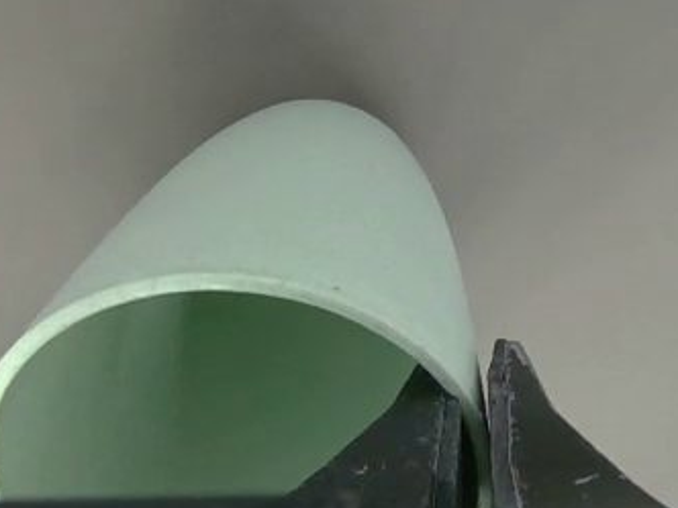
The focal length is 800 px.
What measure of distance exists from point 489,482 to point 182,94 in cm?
13.1

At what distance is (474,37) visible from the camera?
0.208 m

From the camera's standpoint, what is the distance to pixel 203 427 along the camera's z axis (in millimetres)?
171

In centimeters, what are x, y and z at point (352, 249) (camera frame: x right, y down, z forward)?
(0.2, -0.1, 12.0)

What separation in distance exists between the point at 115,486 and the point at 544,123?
0.464ft

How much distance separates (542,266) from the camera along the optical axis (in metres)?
0.233

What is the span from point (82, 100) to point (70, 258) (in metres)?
0.041

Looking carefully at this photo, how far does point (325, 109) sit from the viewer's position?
0.642ft

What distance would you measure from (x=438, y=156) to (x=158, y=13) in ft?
0.256

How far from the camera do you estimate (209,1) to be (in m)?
0.198

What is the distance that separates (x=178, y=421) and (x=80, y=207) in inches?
2.80

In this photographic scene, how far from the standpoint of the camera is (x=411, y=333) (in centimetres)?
10.7

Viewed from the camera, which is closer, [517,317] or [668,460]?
[517,317]

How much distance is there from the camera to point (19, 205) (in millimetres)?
211

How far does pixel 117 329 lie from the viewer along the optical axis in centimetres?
16.1

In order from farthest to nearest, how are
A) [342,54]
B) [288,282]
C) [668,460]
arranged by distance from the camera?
[668,460], [342,54], [288,282]

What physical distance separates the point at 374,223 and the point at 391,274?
1.5 centimetres

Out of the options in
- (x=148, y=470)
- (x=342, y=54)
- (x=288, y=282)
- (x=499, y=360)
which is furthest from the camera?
(x=342, y=54)

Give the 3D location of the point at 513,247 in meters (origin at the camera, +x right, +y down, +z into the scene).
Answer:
(0.051, -0.002, 0.230)

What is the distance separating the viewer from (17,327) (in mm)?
222

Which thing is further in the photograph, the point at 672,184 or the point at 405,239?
the point at 672,184

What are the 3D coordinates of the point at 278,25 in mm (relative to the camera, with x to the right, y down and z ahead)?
(-14, -56, 202)

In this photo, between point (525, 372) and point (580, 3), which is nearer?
point (525, 372)
